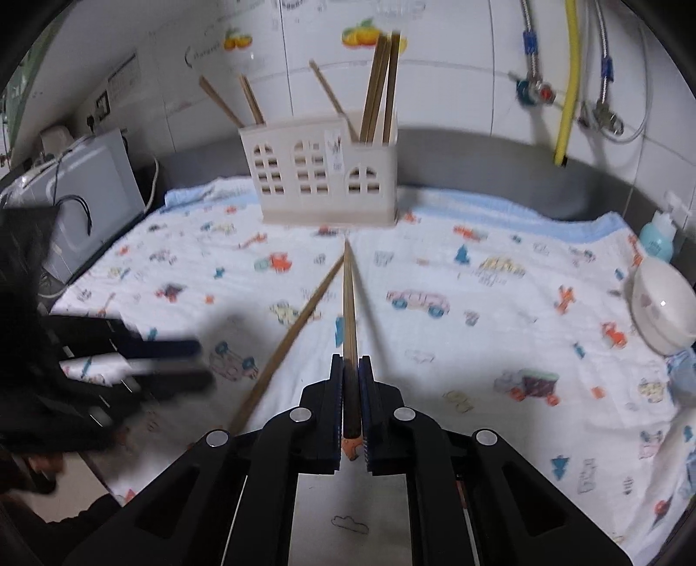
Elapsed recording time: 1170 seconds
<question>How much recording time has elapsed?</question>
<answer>The elapsed recording time is 1170 seconds.</answer>
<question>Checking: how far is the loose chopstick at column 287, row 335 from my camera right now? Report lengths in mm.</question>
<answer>213</answer>
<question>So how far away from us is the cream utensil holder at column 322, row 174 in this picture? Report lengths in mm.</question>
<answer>292</answer>
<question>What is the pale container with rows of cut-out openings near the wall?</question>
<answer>It is a utensil holder with sticks standing in it.</answer>
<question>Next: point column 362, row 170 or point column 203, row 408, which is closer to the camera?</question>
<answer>point column 203, row 408</answer>
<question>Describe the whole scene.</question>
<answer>A black gripper holds a thin wooden stick above a white cloth printed with small colorful vehicles and other pictures. Another stick lies on the cloth, and a pale holder with more sticks stands near a tiled wall. A white bowl sits at the right, and pipes and a yellow hose run down the wall.</answer>
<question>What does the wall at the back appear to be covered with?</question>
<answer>Glazed ceramic tiles</answer>
